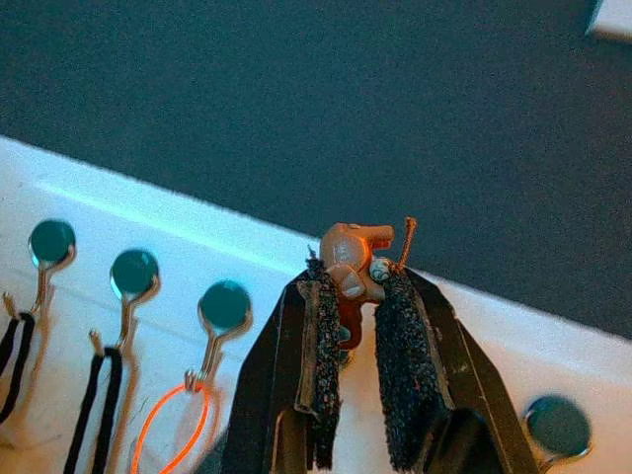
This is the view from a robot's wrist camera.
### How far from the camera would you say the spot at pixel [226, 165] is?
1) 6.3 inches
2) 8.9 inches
1)

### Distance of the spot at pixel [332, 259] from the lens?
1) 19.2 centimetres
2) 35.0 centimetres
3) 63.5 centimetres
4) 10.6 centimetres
4)

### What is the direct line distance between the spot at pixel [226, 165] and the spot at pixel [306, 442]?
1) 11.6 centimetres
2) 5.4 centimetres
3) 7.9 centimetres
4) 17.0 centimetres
1)

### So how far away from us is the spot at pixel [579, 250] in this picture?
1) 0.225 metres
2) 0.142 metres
2)

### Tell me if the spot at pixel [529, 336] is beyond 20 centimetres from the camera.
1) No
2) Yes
1)

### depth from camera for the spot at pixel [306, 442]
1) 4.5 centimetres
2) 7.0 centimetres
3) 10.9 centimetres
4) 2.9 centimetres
2)

